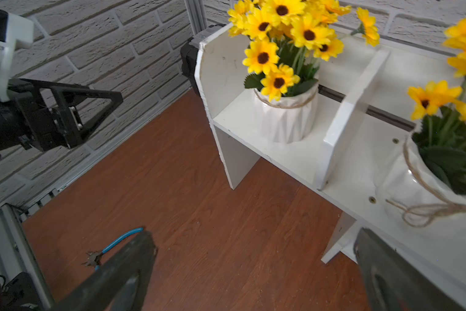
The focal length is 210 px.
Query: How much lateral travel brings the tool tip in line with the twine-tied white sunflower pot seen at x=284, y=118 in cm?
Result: 2.9 centimeters to the right
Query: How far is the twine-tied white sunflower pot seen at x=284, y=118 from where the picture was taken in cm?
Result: 25.3 centimeters
